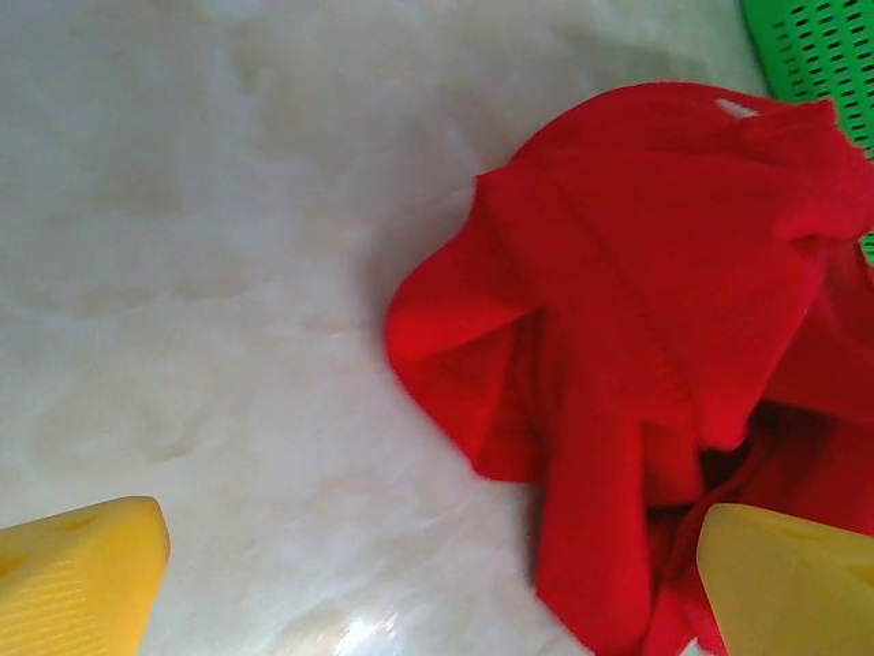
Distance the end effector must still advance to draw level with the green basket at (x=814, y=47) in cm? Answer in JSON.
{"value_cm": 27.8}
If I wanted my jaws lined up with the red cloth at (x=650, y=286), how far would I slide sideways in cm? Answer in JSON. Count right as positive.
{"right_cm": 5.2}
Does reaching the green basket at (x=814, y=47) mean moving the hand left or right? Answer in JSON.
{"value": "right"}
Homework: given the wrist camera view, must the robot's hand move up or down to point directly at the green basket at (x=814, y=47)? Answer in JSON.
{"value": "up"}
